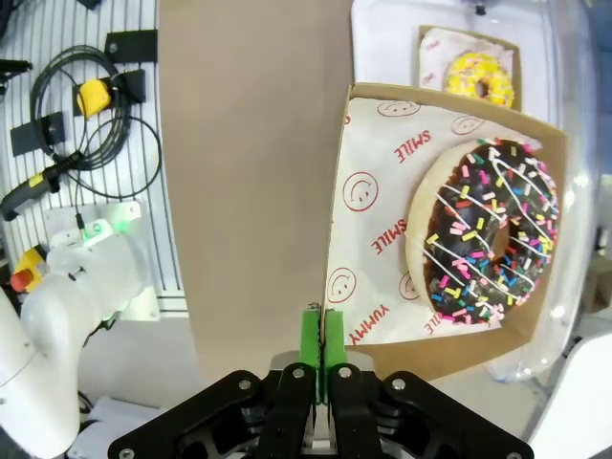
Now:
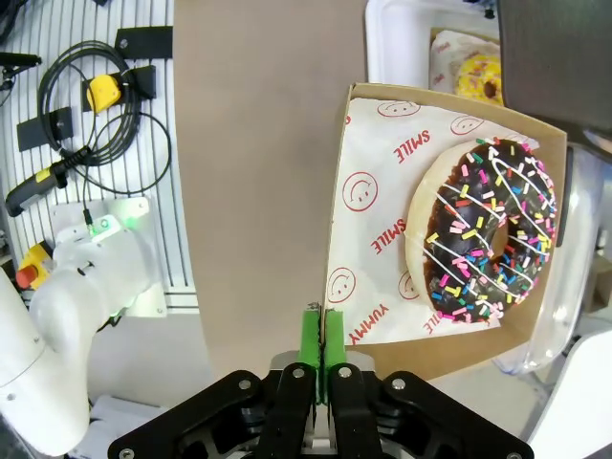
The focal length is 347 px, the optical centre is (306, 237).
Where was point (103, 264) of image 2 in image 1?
[95, 269]
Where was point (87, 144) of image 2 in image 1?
[79, 149]
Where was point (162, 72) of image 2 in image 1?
[151, 75]
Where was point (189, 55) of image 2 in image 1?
[175, 58]
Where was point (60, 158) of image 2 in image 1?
[53, 162]
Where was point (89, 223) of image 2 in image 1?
[81, 227]
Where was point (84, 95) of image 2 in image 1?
[75, 99]
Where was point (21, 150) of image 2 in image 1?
[15, 155]
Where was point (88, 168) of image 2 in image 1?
[80, 173]
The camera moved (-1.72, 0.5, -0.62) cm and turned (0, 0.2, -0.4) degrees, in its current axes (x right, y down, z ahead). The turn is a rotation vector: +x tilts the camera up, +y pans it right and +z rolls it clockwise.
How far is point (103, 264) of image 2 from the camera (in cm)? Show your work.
In image 1: (95, 269)
Lens distortion: too large to triangulate
Depth ≈ 47.2 cm
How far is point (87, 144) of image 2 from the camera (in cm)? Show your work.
In image 1: (79, 149)
Lens distortion: too large to triangulate
Depth ≈ 52.6 cm
